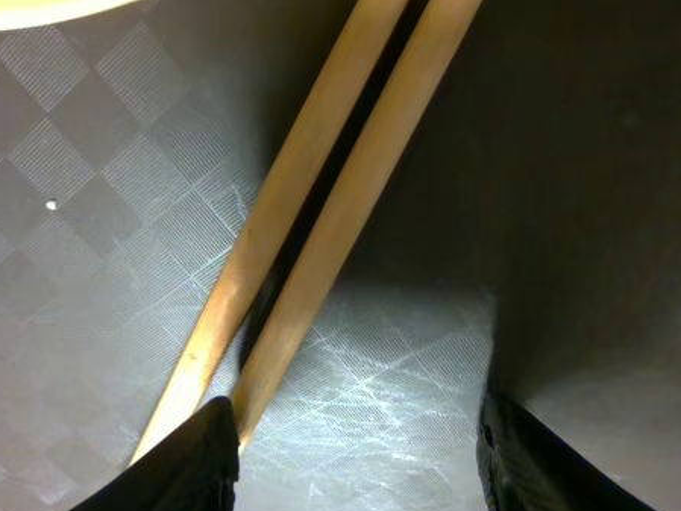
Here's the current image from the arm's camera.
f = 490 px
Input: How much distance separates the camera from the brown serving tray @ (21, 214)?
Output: Approximately 9.5 centimeters.
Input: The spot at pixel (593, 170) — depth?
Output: Approximately 8.0 centimeters.
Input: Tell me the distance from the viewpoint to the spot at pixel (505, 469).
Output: Approximately 8.0 centimeters.
